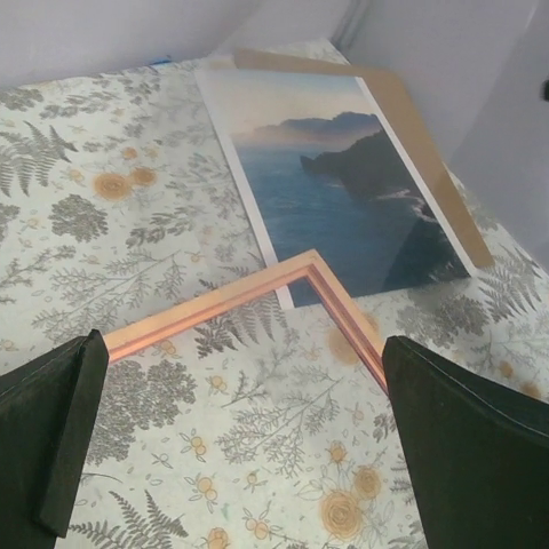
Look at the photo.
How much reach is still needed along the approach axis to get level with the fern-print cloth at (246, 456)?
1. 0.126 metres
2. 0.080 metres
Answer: 2. 0.080 metres
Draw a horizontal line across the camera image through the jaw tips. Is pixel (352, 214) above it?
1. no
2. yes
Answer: 2. yes
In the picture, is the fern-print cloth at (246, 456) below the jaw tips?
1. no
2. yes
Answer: 2. yes
